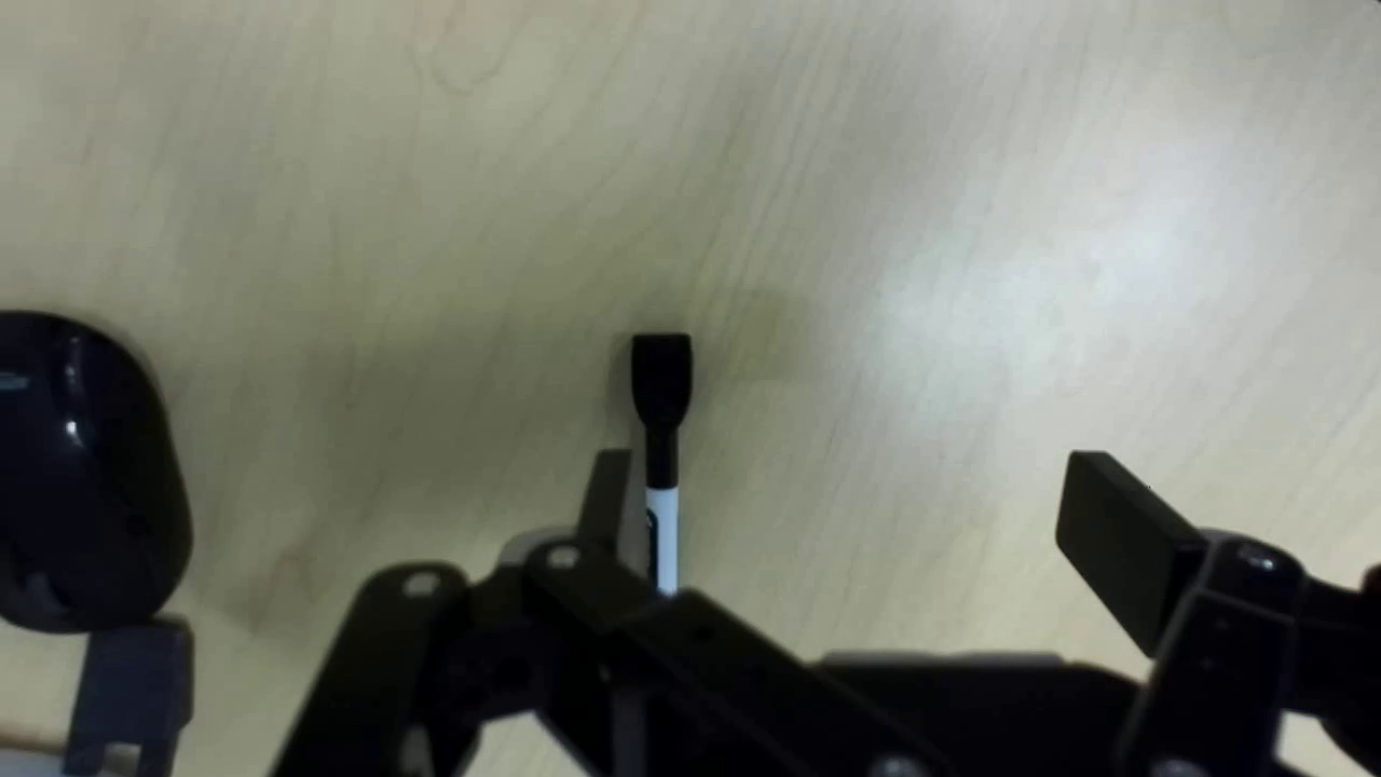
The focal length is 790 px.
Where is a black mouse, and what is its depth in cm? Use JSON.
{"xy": [93, 494], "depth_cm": 21.1}
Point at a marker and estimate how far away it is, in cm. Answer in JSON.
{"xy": [659, 349], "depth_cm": 23.5}
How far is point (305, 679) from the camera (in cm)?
25.9
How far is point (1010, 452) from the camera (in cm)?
26.1
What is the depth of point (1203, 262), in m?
0.252
